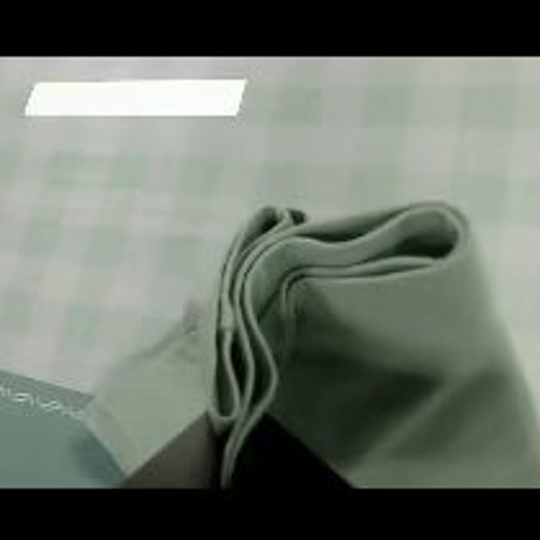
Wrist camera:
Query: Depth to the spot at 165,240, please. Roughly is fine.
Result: 20 in
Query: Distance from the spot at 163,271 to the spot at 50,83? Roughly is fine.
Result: 11 in
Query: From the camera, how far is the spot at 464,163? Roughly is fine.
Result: 18 in
